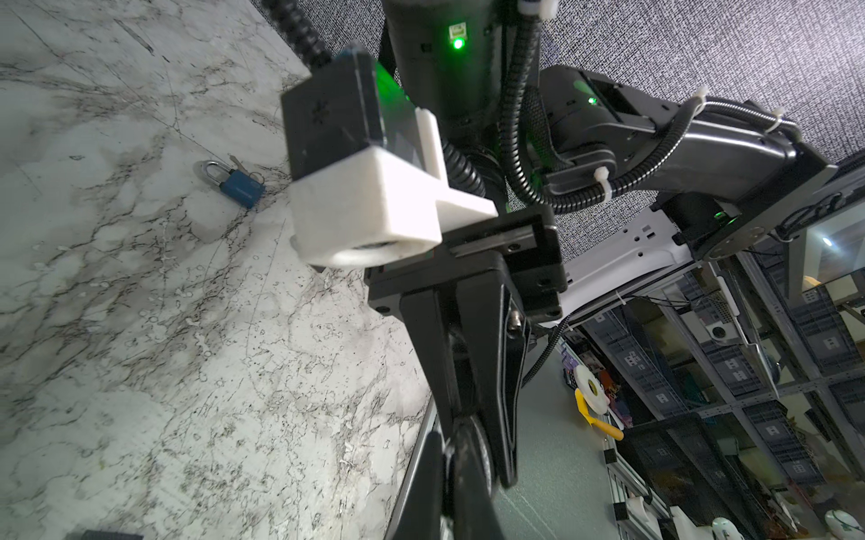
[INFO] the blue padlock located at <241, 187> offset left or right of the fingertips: Left: 0.23 meters.
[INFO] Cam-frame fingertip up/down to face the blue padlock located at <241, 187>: Up.
